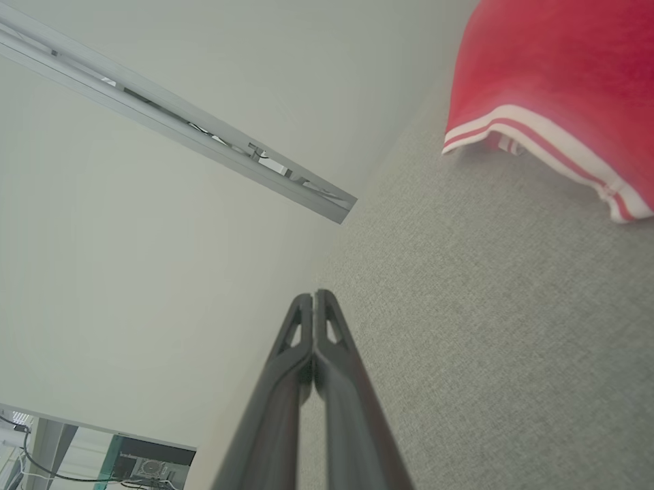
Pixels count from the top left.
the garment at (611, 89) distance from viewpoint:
16 cm
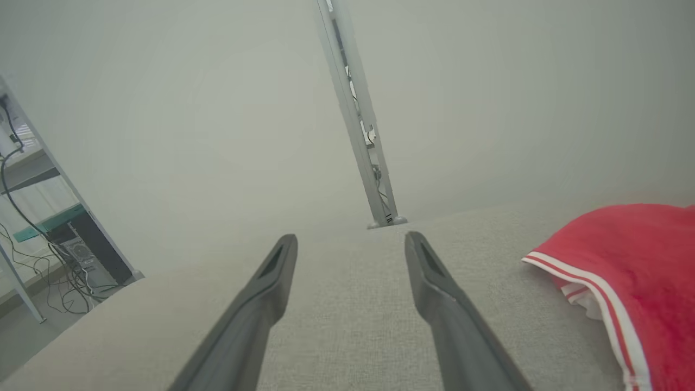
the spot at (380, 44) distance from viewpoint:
58 cm
